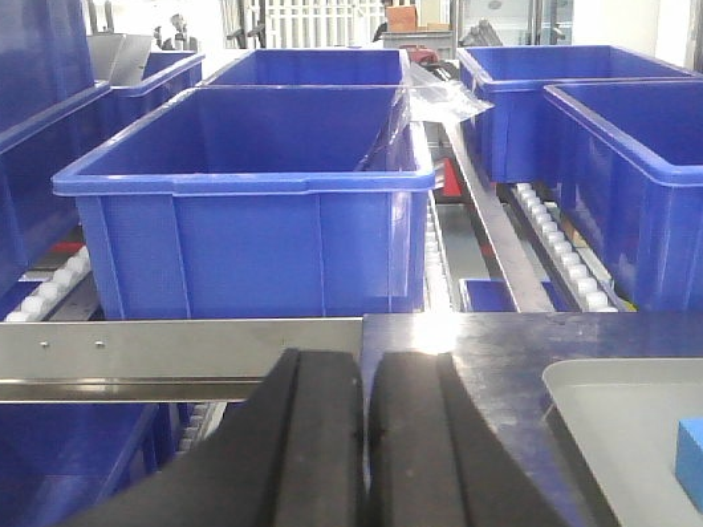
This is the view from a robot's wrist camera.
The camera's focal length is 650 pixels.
- the spot at pixel (407,329) z distance from camera: 58 centimetres.
- the spot at pixel (143,236) farther than the spot at pixel (320,454) by: 53 centimetres.
- depth of the spot at pixel (166,81): 115 centimetres.
